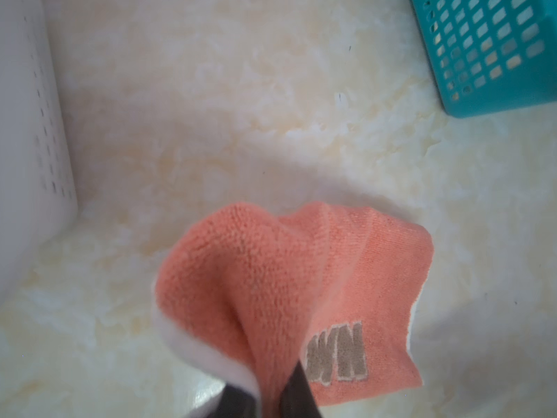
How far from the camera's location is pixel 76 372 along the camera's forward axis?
165mm

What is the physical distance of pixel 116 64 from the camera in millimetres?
181

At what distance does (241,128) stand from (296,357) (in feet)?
0.558

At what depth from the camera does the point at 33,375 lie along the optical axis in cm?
15.9

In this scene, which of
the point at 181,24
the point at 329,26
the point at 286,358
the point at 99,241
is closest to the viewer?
the point at 286,358

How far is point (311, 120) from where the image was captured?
8.56 inches

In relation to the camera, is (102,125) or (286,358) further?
(102,125)

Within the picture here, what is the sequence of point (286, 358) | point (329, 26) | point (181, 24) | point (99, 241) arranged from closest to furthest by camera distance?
point (286, 358) < point (99, 241) < point (181, 24) < point (329, 26)

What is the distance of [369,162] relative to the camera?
229 millimetres

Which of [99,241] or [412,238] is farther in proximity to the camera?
[412,238]

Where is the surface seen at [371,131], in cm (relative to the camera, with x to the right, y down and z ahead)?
(8.8, -7.0, 23.1)

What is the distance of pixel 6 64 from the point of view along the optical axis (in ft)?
0.255

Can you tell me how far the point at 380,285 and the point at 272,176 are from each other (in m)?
0.124

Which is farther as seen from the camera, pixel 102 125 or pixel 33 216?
pixel 102 125

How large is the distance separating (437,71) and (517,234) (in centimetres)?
18.3

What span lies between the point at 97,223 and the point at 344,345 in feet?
0.696

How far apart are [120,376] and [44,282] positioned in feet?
0.283

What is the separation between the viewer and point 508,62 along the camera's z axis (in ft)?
0.589

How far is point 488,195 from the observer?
25.9cm

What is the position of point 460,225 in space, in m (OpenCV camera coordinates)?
(0.184, 0.016, 0.249)

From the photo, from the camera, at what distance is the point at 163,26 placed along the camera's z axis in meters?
0.191

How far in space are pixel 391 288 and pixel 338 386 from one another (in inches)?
3.32

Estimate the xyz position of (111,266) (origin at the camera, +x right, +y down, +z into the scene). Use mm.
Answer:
(-129, 41, 174)
